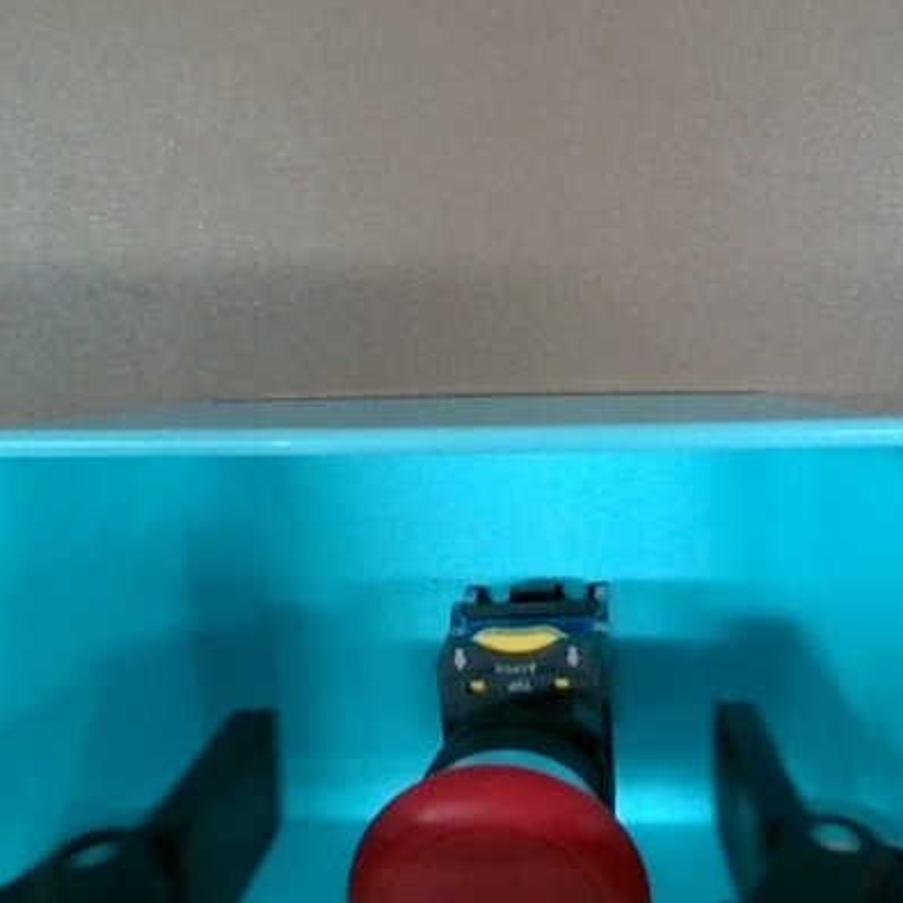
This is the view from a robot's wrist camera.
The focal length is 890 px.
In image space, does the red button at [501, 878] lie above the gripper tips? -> No.
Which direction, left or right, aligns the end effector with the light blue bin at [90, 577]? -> Easy: left.
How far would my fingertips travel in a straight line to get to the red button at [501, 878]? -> About 0.061 m straight-line.
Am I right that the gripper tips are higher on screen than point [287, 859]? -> Yes.
